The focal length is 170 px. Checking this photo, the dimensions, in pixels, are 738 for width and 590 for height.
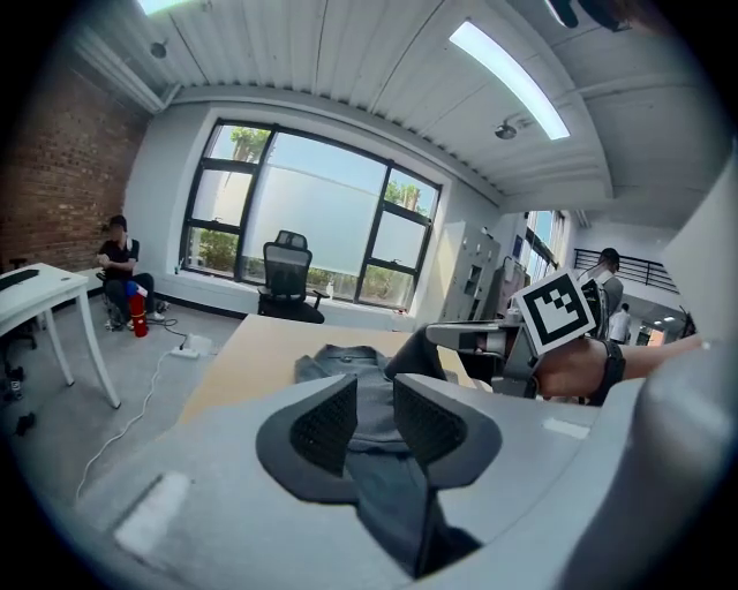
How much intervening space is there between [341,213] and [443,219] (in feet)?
4.725

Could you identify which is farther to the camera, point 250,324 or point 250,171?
point 250,171

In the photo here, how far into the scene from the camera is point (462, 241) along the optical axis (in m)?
1.945

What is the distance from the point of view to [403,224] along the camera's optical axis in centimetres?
245.1

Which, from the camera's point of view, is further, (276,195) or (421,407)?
(276,195)

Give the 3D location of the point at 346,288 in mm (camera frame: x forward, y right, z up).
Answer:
(2457, -352, 28)

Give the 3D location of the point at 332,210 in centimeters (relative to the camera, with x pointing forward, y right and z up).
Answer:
(214.0, -50.6, 106.0)

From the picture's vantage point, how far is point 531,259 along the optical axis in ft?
11.922

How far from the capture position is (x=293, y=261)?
65.10 inches

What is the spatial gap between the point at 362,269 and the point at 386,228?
680 millimetres

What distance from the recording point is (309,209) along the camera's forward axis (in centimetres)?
205.4

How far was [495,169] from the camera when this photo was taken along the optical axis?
6.215ft

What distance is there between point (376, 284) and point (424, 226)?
1179mm

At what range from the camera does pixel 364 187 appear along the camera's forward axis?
7.149 ft

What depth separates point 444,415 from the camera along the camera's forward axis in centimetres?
6.7

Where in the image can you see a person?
[117,259]

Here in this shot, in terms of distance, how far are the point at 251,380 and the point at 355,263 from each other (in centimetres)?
217.0

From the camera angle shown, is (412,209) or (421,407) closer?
(421,407)
